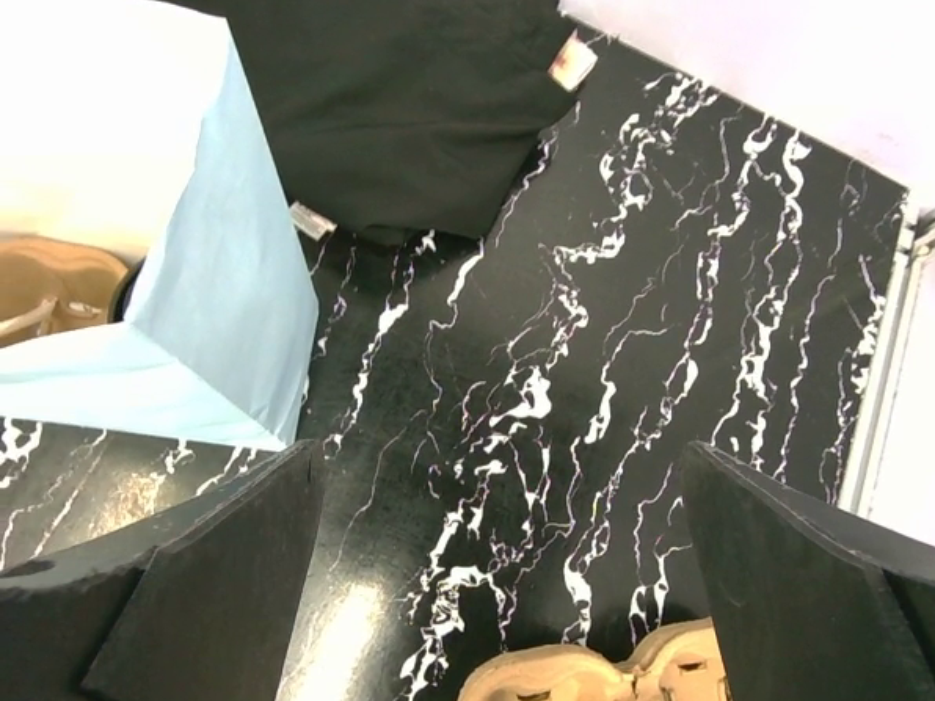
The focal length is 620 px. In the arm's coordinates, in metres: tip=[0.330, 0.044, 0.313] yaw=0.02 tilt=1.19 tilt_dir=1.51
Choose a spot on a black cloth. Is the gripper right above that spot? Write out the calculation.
Black cloth: at (405, 102)
Spot straight below the gripper: (429, 531)
Gap right in the image ≈ -0.030 m
Gap up in the image ≈ 0.304 m
Image right, in the arm's axes = (cos(yaw), sin(yaw)) = (cos(0.02), sin(0.02)) = (1.000, 0.020)
Image up, in the arm's axes = (-sin(yaw), cos(yaw)) = (-0.020, 1.000)
Move = gap right × image right + gap up × image up = -0.030 × (1.000, 0.020) + 0.304 × (-0.020, 1.000) = (-0.036, 0.303) m
Target = tip + move = (0.330, 0.044) + (-0.036, 0.303) = (0.294, 0.347) m
Distance to move = √((-0.036)² + 0.303²) = 0.305 m
Lined up (within 0.02 m)? 0.305 ≥ 0.02, so no
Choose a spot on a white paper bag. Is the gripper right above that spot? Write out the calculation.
White paper bag: at (134, 149)
Spot straight below the gripper: (429, 531)
Gap right in the image ≈ -0.157 m
Gap up in the image ≈ 0.168 m
Image right, in the arm's axes = (cos(yaw), sin(yaw)) = (cos(0.02), sin(0.02)) = (1.000, 0.020)
Image up, in the arm's axes = (-sin(yaw), cos(yaw)) = (-0.020, 1.000)
Move = gap right × image right + gap up × image up = -0.157 × (1.000, 0.020) + 0.168 × (-0.020, 1.000) = (-0.160, 0.165) m
Target = tip + move = (0.330, 0.044) + (-0.160, 0.165) = (0.170, 0.209) m
Distance to move = √((-0.160)² + 0.165²) = 0.230 m
Lined up (within 0.02 m)? 0.230 ≥ 0.02, so no
